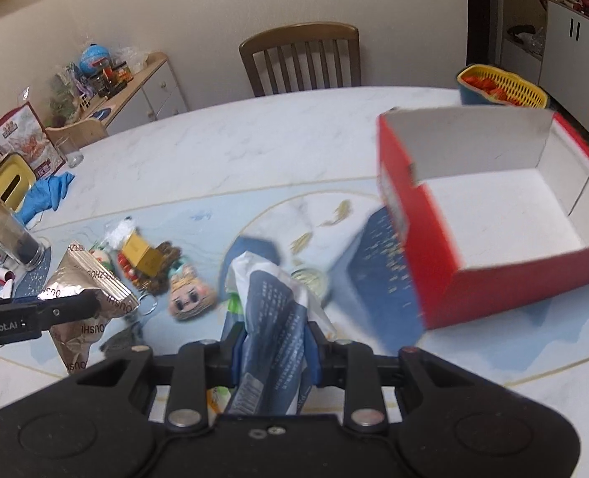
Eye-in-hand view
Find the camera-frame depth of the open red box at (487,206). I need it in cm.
About 35.0 cm.

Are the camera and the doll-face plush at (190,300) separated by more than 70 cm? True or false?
False.

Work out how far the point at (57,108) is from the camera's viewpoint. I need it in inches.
About 29.5 in.

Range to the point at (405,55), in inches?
About 43.5 in.

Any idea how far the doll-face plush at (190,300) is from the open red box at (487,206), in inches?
About 15.0 in.

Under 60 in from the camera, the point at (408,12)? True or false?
True.

